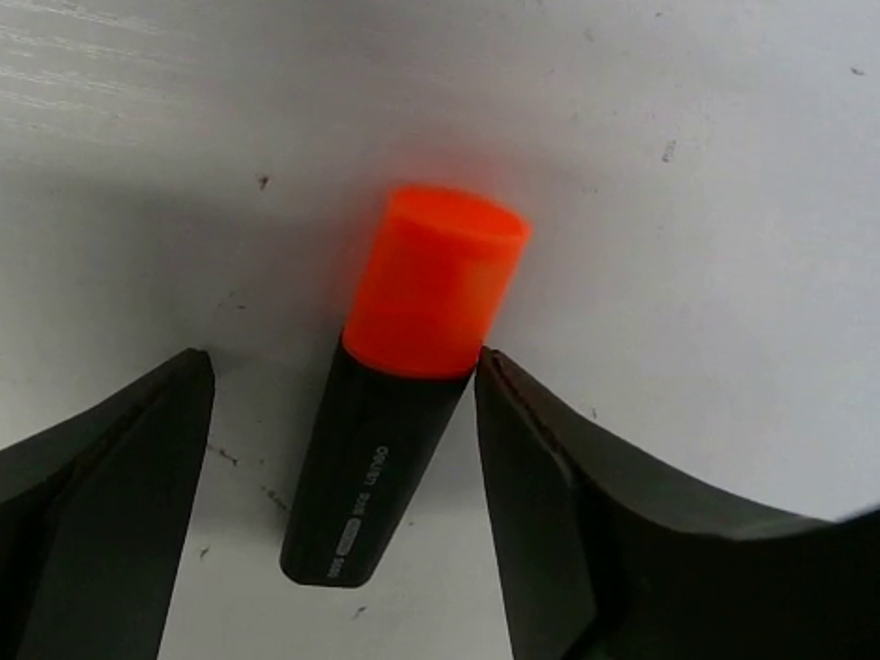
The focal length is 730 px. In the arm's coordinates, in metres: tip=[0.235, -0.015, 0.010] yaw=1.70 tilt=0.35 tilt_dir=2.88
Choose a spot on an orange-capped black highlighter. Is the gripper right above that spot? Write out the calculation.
Orange-capped black highlighter: at (400, 404)
Spot straight below the gripper: (341, 363)
Offset right in the image ~ 0.011 m
Offset up in the image ~ 0.000 m
Image right, in the arm's axes = (cos(yaw), sin(yaw)) = (cos(1.70), sin(1.70)) = (-0.129, 0.992)
Image up, in the arm's axes = (-sin(yaw), cos(yaw)) = (-0.992, -0.129)
Move = offset right * image right + offset up * image up = 0.011 * (-0.129, 0.992) + 0.000 * (-0.992, -0.129) = (-0.001, 0.011) m
New position = tip + move = (0.235, -0.015) + (-0.001, 0.011) = (0.234, -0.004) m
Length of the move = sqrt((-0.001)**2 + 0.011**2) = 0.011 m
Lined up (within 0.02 m)? 0.011 < 0.02, so yes
